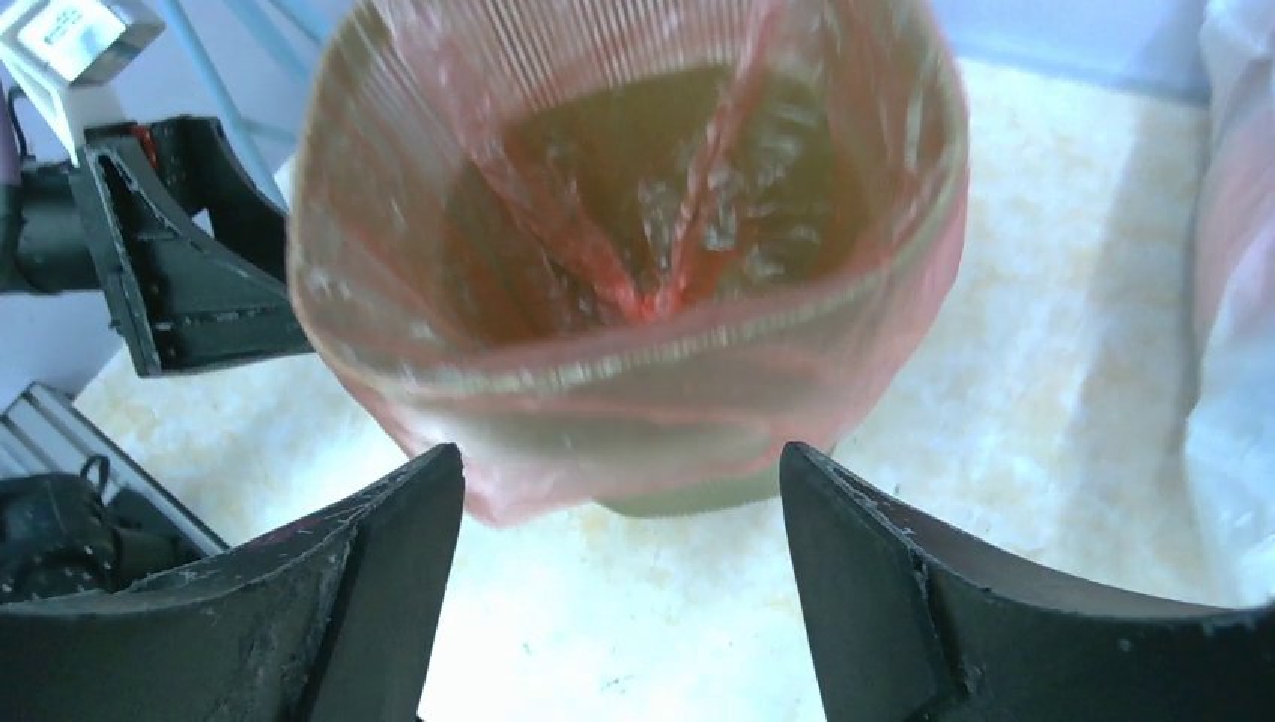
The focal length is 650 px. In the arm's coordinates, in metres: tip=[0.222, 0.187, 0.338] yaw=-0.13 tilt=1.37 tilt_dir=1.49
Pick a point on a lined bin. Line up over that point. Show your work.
Lined bin: pixel (632, 226)
Going straight down, the gripper lands at: (736, 624)
Error right in the picture ~ -0.039 m
Error up in the picture ~ 0.231 m
Picture right, in the arm's axes = (cos(yaw), sin(yaw)) = (cos(-0.13), sin(-0.13)) = (0.992, -0.130)
Picture up, in the arm's axes = (-sin(yaw), cos(yaw)) = (0.130, 0.992)
Move = error right * picture right + error up * picture up = -0.039 * (0.992, -0.130) + 0.231 * (0.130, 0.992) = (-0.009, 0.234) m
Target = tip + move = (0.222, 0.187) + (-0.009, 0.234) = (0.213, 0.421) m
Distance to move = sqrt((-0.009)**2 + 0.234**2) = 0.234 m
Already lined up (within 0.02 m)? 0.234 >= 0.02, so no
